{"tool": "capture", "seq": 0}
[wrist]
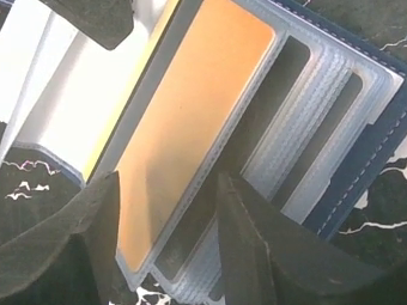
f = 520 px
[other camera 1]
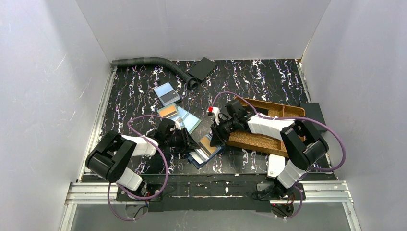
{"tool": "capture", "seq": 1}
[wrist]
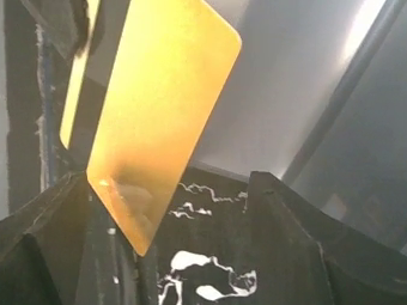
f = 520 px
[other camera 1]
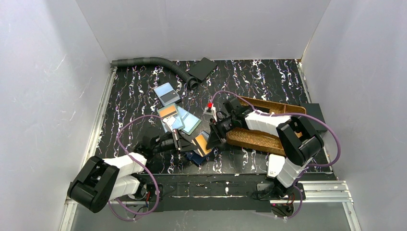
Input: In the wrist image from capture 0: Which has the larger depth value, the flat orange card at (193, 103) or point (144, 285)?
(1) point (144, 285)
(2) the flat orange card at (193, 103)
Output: (1) point (144, 285)
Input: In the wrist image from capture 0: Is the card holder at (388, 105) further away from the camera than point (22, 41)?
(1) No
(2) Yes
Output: (1) No
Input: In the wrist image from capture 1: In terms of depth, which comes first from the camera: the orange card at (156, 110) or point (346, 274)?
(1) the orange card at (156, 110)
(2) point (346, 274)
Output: (2) point (346, 274)
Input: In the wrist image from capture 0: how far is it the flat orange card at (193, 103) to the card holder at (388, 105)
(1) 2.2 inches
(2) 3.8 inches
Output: (1) 2.2 inches
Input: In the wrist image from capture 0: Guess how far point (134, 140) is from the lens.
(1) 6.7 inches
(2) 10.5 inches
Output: (1) 6.7 inches
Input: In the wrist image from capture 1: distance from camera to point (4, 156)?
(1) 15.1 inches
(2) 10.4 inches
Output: (1) 15.1 inches
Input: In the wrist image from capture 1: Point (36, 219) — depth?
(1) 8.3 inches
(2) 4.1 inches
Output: (2) 4.1 inches
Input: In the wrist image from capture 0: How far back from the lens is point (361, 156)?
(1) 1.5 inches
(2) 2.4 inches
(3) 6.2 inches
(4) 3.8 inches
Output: (3) 6.2 inches
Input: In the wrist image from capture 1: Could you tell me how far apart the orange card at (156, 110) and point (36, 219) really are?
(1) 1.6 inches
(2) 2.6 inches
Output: (1) 1.6 inches
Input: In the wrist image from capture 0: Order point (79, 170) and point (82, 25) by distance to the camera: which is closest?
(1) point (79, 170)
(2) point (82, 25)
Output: (2) point (82, 25)
